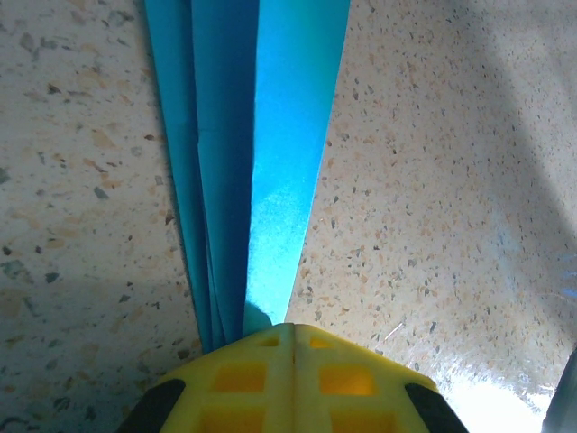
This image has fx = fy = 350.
Input: How far do you reckon point <186, 171> is from point <276, 128> in mm?
Output: 27
Input: Can you tell if point <15, 131> is more than 30 mm away from the camera?
Output: yep
Input: Straight-line distance, point <504, 260> to point <15, 131> in mm?
Output: 211
Input: Which is nearer to the camera, would you say: point <160, 302> or point <532, 103>?
Output: point <160, 302>
Input: Point <276, 128> and point <504, 260>: which one is nearer to the camera?
Output: point <276, 128>
Input: Can you tell how far point <186, 171> is from the camera in mm?
Output: 85
